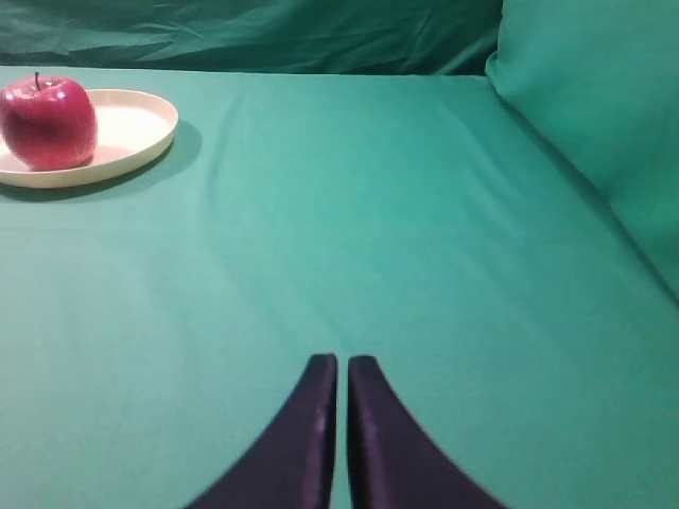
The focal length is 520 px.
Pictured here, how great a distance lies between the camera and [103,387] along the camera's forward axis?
0.927 ft

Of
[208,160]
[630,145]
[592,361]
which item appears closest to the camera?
[592,361]

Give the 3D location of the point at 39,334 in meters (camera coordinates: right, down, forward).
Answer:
(-0.177, 0.053, 0.313)

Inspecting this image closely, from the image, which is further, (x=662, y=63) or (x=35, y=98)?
(x=35, y=98)

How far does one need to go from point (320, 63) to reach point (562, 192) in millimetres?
396

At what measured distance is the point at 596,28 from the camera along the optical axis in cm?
41.1

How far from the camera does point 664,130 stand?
34.1 centimetres

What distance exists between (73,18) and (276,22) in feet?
0.863

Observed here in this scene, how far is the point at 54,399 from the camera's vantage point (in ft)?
0.908

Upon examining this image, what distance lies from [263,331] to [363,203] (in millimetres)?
159

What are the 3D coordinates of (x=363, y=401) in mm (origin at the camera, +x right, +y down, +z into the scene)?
(4, 28, 94)

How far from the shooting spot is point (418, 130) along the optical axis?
1.783 ft

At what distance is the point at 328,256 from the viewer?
1.231ft

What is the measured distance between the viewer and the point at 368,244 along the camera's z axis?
38.7 centimetres

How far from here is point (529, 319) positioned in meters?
0.326

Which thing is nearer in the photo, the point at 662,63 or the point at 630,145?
the point at 662,63

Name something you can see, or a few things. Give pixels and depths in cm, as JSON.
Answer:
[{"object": "apple", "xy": [48, 121], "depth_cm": 42.2}, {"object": "plate", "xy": [139, 121], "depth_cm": 54.3}]

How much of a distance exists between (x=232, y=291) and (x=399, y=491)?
28.7 centimetres
